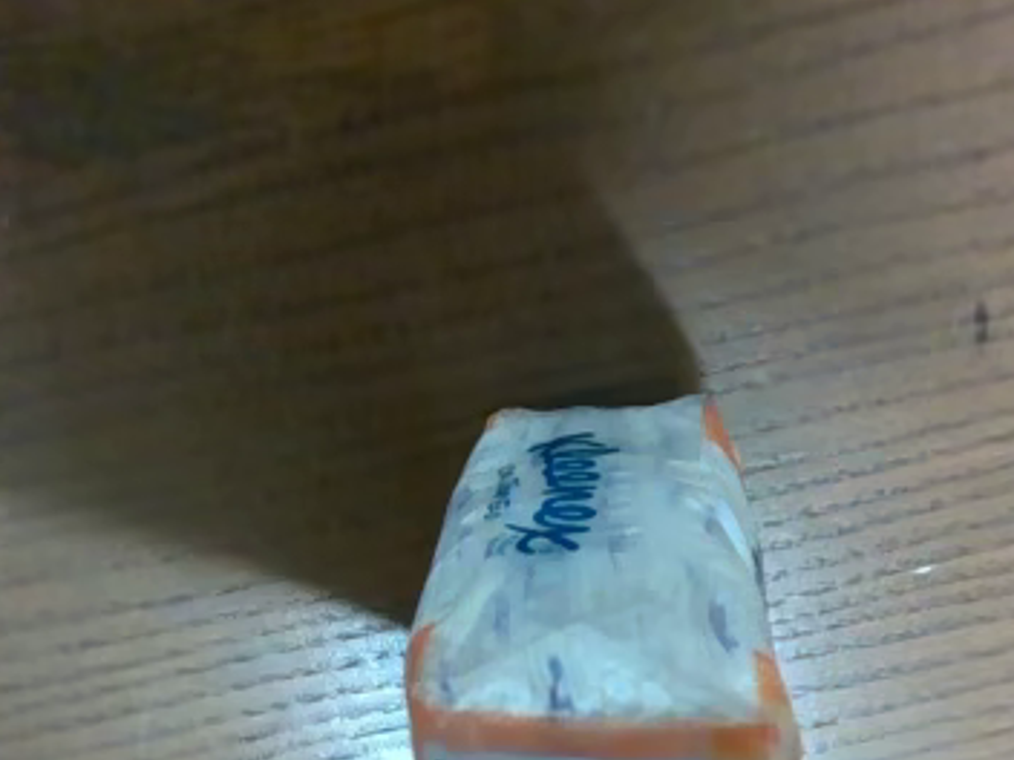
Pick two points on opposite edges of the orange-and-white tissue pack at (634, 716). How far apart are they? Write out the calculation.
Physical span ≈ 2.7 cm
Opposite edges: (414, 731), (790, 706)
Span in pixels = √((790 - 414)² + (731 - 706)²) = 377 px
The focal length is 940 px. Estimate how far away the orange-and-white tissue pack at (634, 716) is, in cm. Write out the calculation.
Distance from the camera = focal length × physical span / span in pixels = 940 × 2.7 / 377 = 6.7 cm
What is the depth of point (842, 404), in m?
0.108
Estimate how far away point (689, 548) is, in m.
0.077
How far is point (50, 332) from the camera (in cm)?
9.3
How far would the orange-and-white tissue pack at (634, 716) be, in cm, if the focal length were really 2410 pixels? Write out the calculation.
Distance from the camera = focal length × physical span / span in pixels = 2410 × 2.7 / 377 = 17.3 cm
